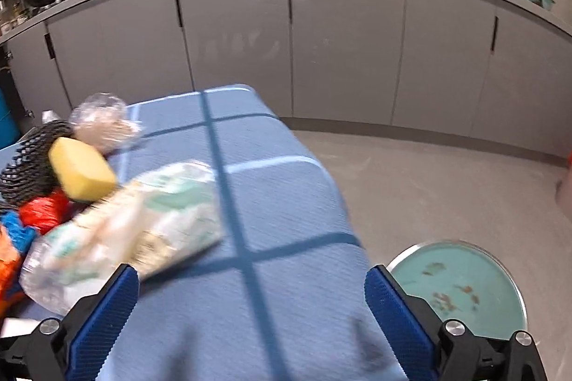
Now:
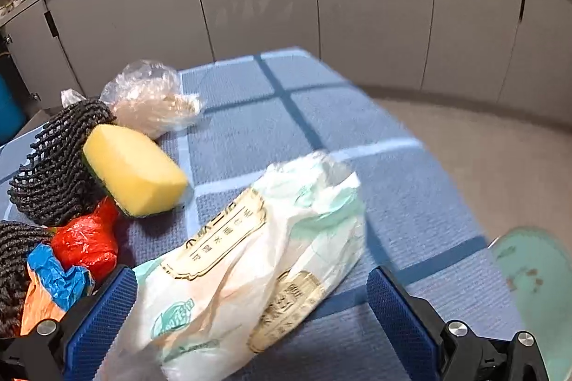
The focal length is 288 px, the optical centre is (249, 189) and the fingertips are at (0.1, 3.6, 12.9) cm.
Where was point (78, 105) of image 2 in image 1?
[52, 123]
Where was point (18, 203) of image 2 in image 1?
[3, 192]
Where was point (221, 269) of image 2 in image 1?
[103, 223]
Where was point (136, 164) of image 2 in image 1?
[78, 164]
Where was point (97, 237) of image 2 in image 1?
[48, 210]
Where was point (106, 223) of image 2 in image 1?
[56, 203]
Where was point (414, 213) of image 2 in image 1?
[281, 211]
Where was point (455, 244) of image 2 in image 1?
[310, 236]
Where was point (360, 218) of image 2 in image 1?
[212, 205]
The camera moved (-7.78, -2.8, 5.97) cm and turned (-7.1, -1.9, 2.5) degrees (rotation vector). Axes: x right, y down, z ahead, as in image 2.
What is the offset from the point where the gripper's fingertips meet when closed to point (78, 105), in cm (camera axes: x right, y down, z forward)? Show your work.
Same point in image 1: (52, 123)
Lens distortion: too large to triangulate
Depth by eye ≈ 21.4 cm
Right of the camera ≈ -15.2 cm
Down from the camera ≈ -7.4 cm
Offset = (right, down, depth) - fingertips = (-15.2, -7.4, 21.4) - (0.1, 3.6, 12.9) = (-15.3, -11.0, 8.5) cm
Between the fingers? no
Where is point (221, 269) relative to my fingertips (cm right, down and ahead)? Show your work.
Same point in image 1: (103, 223)
Lens distortion: too large to triangulate
Depth by eye ≈ 11.4 cm
Right of the camera ≈ -1.2 cm
Down from the camera ≈ 3.3 cm
Offset = (right, down, depth) - fingertips = (-1.2, 3.3, 11.4) - (0.1, 3.6, 12.9) = (-1.3, -0.3, -1.5) cm
Between the fingers? yes
